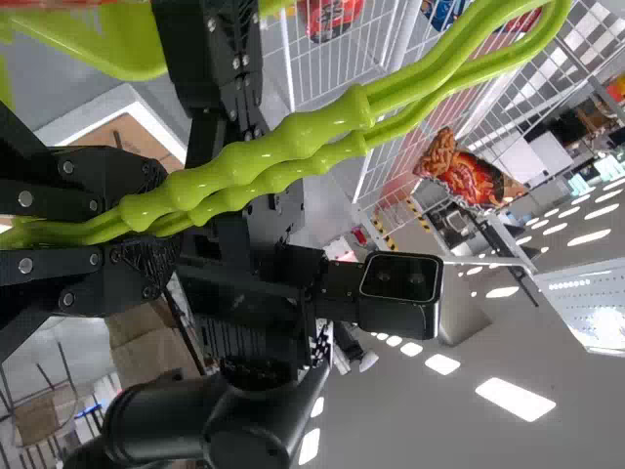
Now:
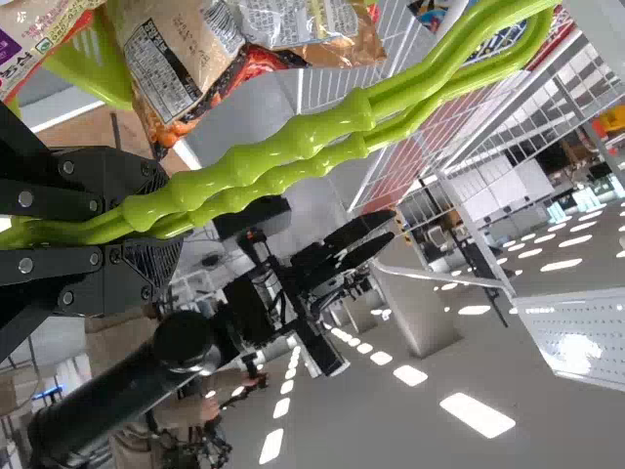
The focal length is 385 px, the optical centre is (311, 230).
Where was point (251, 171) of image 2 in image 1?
moved
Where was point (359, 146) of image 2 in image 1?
moved
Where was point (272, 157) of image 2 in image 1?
moved
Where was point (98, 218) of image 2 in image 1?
on the gripper
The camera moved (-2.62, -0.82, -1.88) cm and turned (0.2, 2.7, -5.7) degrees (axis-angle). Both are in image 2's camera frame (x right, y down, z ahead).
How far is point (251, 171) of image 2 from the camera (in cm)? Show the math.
In image 1: it moved, so can't triangulate
Depth ≈ 12.5 cm
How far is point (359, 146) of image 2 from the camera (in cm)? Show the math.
In image 1: it moved, so can't triangulate
Depth ≈ 14.5 cm
